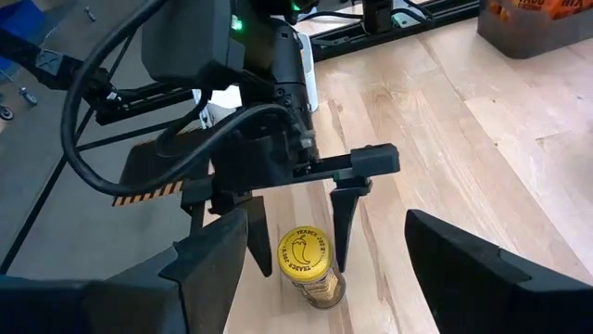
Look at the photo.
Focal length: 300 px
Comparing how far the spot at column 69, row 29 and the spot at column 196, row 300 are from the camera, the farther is the spot at column 69, row 29.
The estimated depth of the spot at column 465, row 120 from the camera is 17.1 inches.
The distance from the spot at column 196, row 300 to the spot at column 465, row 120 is 18.4 inches.
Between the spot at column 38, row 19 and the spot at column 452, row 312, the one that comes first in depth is the spot at column 452, row 312.
